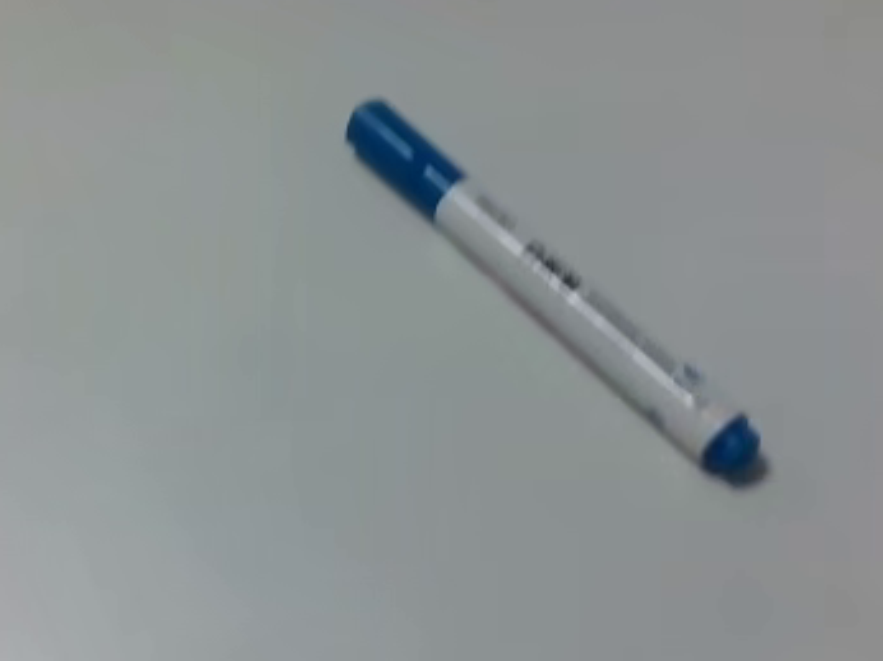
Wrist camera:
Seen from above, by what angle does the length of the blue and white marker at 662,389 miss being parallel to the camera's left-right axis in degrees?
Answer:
roughly 47°
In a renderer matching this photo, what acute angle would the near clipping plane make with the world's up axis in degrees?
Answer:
roughly 57°
